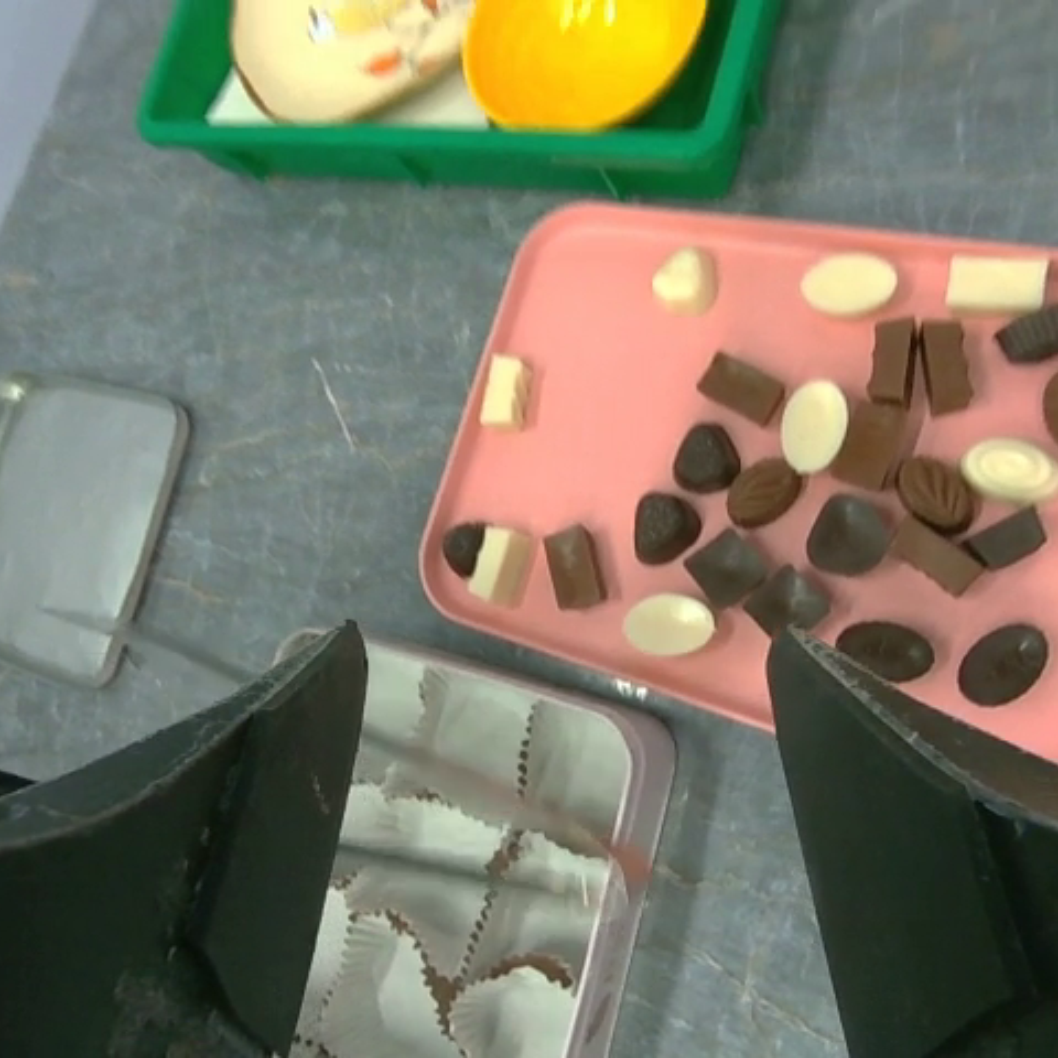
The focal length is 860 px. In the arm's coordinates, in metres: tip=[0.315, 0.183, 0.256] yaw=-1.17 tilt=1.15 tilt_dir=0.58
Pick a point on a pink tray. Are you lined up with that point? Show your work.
Pink tray: at (618, 362)
Where the gripper would land if lowered straight down: (788, 709)
Error right in the image ≈ -0.069 m
Error up in the image ≈ 0.168 m
Image right, in the arm's axes = (cos(yaw), sin(yaw)) = (cos(-1.17), sin(-1.17)) = (0.390, -0.921)
Image up, in the arm's axes = (-sin(yaw), cos(yaw)) = (0.921, 0.390)
Move = error right * image right + error up * image up = -0.069 * (0.390, -0.921) + 0.168 * (0.921, 0.390) = (0.128, 0.129) m
Target = tip + move = (0.315, 0.183) + (0.128, 0.129) = (0.443, 0.312) m
Length of the move = sqrt(0.128^2 + 0.129^2) = 0.182 m
Lined up (within 0.02 m)? 0.182 >= 0.02, so no
